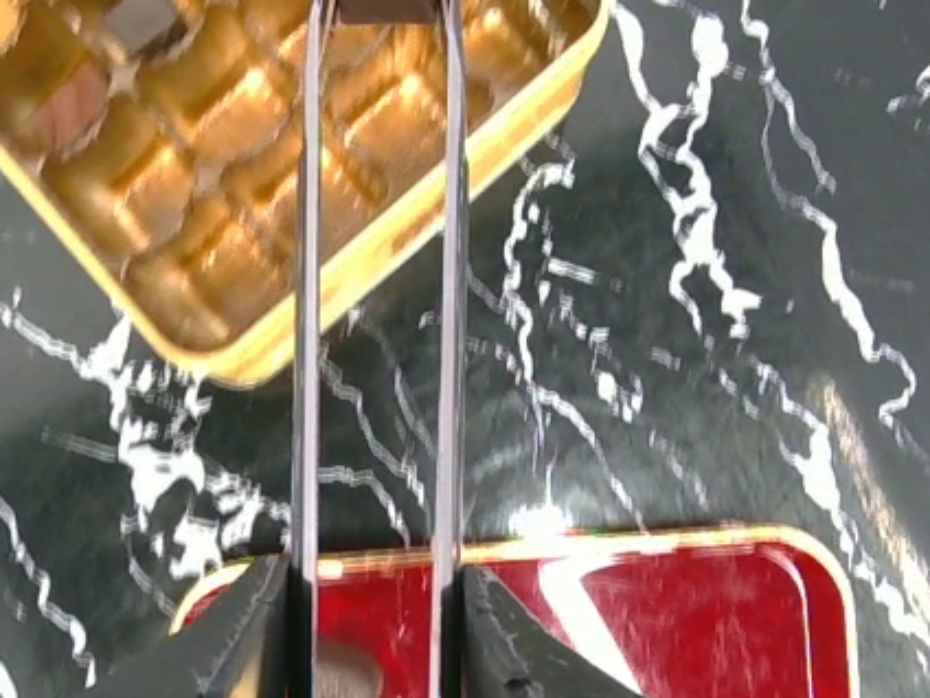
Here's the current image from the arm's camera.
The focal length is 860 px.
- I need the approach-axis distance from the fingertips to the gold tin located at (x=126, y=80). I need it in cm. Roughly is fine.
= 19
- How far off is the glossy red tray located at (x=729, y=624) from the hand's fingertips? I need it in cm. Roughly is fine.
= 21
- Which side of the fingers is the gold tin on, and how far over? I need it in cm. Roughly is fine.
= left by 8
